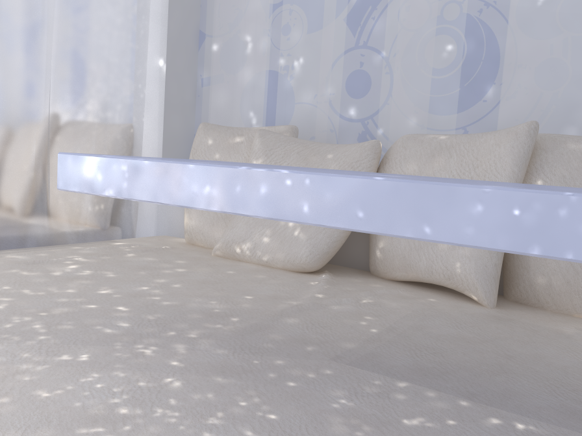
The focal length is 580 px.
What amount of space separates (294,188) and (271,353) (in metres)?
0.44

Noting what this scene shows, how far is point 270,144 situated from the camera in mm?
2078

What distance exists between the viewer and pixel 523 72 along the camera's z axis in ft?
6.24

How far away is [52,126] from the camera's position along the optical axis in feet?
7.23

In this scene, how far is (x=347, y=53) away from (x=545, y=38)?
2.36 ft

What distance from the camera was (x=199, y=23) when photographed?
8.78ft

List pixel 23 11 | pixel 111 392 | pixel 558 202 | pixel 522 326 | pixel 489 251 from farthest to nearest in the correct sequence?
pixel 23 11, pixel 489 251, pixel 522 326, pixel 111 392, pixel 558 202

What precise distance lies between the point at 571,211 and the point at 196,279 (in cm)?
125

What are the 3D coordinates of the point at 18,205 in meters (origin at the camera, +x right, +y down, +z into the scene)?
(-0.99, -0.04, 2.10)

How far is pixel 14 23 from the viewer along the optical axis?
202cm

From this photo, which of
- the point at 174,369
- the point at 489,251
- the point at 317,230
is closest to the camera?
the point at 174,369

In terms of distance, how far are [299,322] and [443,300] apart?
1.60 ft

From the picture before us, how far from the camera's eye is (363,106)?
87.9 inches

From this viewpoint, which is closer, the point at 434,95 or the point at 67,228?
the point at 434,95

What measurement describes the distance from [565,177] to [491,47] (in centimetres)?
62

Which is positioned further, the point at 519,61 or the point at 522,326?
the point at 519,61

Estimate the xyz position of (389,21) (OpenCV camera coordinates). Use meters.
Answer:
(0.37, -0.74, 2.16)

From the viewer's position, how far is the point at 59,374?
34.8 inches

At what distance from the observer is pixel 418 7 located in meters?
2.09

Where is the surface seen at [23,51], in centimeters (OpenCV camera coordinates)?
(-96, -60, 206)

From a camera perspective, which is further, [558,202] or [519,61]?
[519,61]

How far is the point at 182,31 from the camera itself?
2596 millimetres

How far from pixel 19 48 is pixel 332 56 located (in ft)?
3.79
